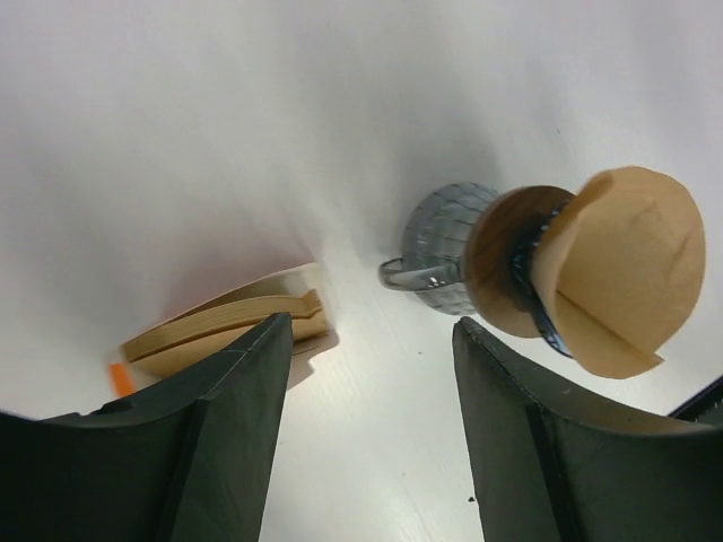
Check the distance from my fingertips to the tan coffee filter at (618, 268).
6.2 in

